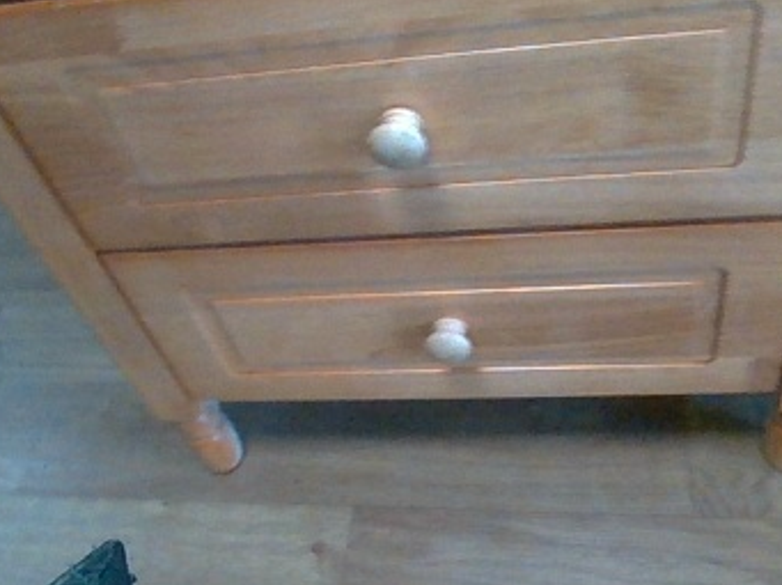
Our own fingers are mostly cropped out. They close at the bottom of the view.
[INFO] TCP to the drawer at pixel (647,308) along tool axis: 36.2 cm.
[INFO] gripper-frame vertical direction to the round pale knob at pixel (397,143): Down.
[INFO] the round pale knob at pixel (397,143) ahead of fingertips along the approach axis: 30.9 cm.
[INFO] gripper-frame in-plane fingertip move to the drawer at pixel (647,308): 11.7 cm to the right, 15.2 cm down.
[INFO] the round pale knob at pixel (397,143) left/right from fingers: 1.5 cm to the left.
